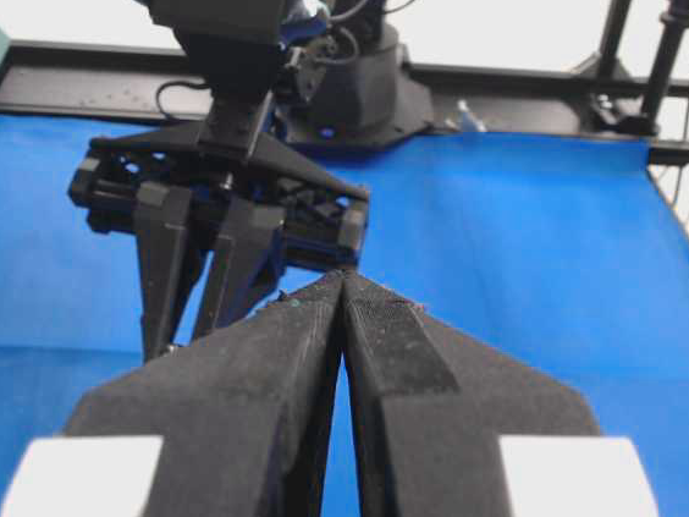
In the depth comparison of the spot at pixel column 277, row 155 and the spot at pixel column 318, row 148, the closer one is the spot at pixel column 277, row 155.
Seen from the camera, the spot at pixel column 543, row 150 lies at a depth of 29.0 inches.
Looking at the spot at pixel column 165, row 304 and the spot at pixel column 635, row 115, what sits nearer the lens is the spot at pixel column 165, row 304.
Of the spot at pixel column 169, row 175 and the spot at pixel column 418, row 201, the one farther from the camera is the spot at pixel column 418, row 201.
Taking depth into account, the spot at pixel column 165, row 304 and the spot at pixel column 635, row 115 are 25.4 inches apart.
